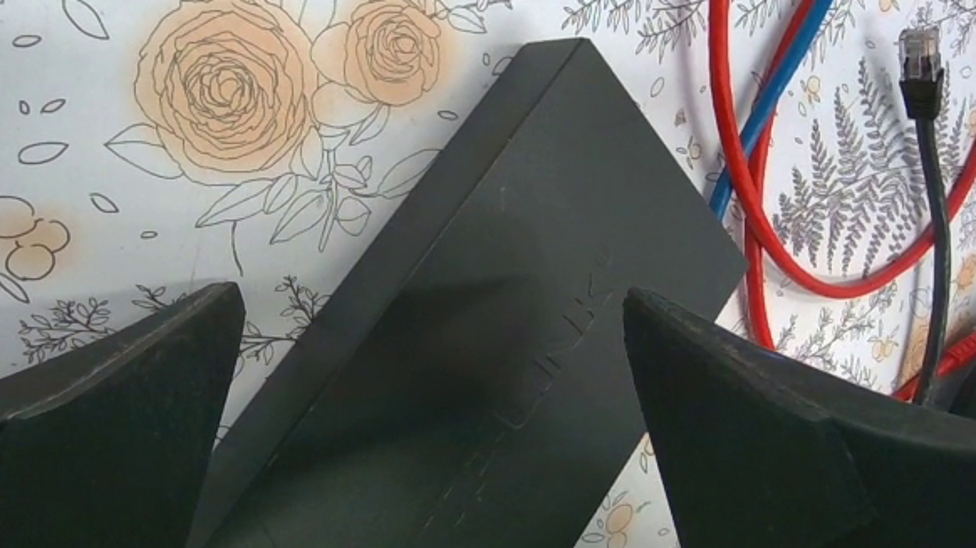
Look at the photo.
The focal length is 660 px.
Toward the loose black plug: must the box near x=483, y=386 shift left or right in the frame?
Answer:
right
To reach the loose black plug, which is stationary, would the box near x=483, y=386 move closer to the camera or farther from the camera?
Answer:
farther
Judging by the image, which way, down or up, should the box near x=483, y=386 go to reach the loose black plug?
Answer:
up
